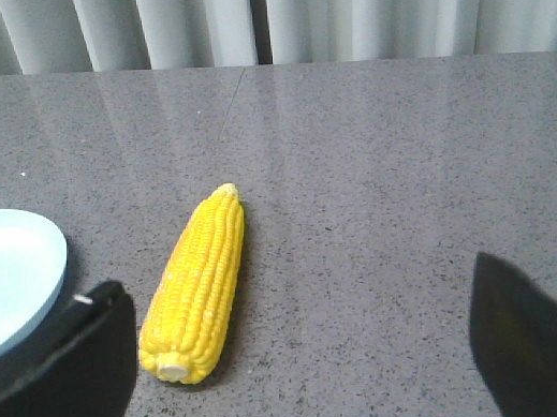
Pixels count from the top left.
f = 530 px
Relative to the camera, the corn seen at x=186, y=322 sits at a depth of 0.312 meters.
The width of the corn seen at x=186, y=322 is 0.047 meters.
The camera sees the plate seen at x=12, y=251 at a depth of 0.439 meters.
